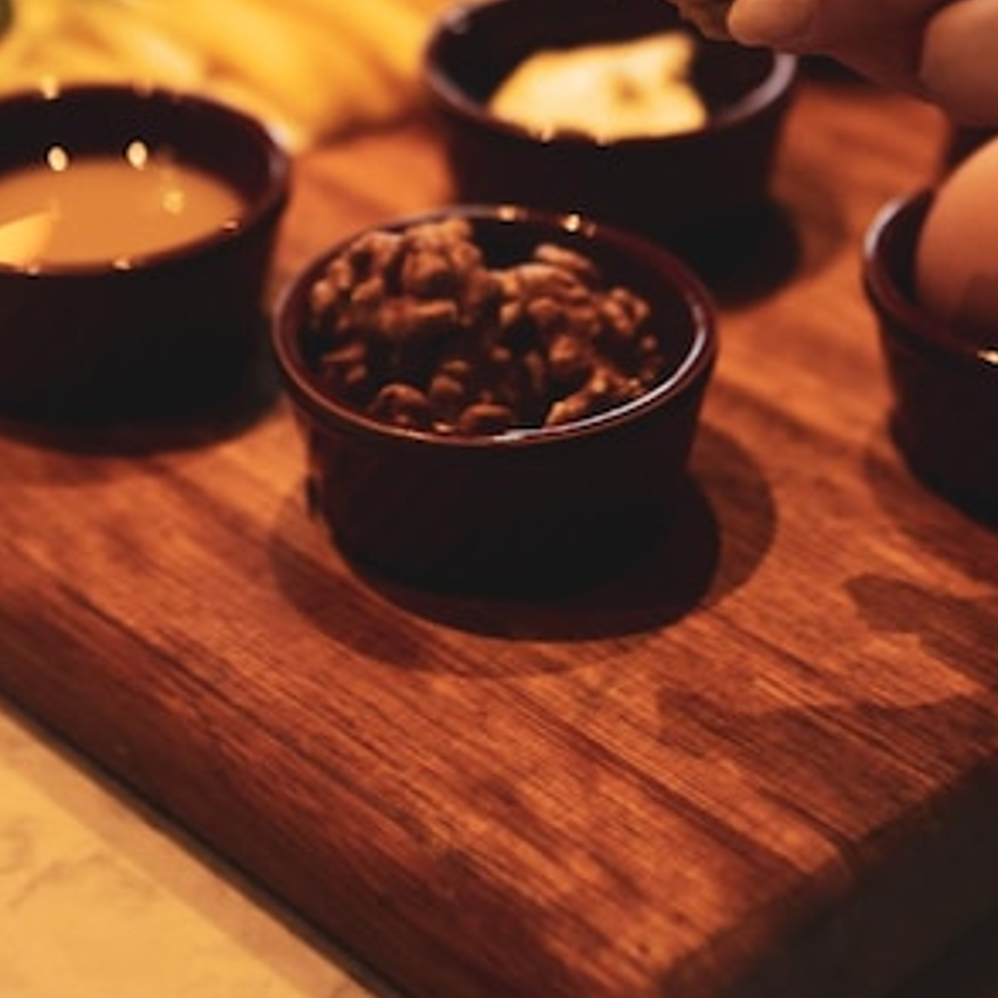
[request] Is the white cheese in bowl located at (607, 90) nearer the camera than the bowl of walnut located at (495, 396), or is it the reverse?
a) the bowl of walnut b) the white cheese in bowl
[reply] a
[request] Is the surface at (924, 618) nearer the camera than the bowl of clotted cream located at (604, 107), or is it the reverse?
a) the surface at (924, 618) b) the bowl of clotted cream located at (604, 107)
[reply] a
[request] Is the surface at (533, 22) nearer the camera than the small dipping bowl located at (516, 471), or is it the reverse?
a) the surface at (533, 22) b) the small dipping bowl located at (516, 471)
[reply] b
